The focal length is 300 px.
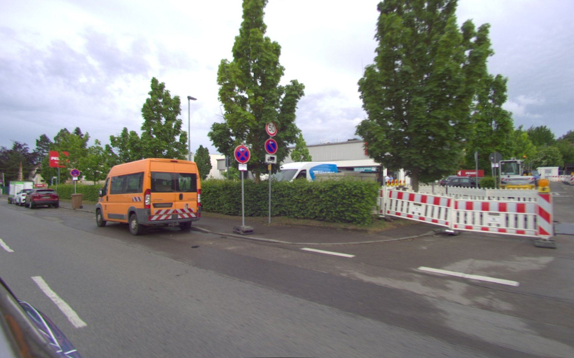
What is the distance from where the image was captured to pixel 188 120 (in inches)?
715

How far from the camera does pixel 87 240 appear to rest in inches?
360

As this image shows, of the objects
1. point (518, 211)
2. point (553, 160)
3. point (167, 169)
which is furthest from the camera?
point (553, 160)

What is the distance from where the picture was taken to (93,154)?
2929cm

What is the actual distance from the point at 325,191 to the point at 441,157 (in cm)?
406

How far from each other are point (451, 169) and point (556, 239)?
11.6ft

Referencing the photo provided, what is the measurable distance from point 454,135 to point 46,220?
19719 millimetres

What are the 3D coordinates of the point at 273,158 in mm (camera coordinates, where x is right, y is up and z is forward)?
(-375, 753, 11770)

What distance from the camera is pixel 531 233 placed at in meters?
7.77

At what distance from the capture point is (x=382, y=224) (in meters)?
10.0

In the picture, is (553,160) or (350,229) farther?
(553,160)

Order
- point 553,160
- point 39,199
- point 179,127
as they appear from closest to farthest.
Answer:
point 179,127 < point 39,199 < point 553,160

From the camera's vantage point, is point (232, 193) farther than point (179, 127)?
No

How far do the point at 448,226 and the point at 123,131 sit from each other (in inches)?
953

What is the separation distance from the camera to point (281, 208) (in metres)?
12.2

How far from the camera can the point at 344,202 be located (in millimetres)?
10131

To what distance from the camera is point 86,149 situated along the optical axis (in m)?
34.7

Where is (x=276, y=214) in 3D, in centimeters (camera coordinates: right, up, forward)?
(-24, -147, 1224)

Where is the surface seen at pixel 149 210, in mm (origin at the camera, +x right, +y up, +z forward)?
(-4219, -1013, 9482)

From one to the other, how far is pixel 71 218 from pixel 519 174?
26.7 metres

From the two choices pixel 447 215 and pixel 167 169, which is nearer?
pixel 167 169

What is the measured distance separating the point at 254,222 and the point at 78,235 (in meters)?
6.25

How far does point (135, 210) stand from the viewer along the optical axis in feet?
31.9
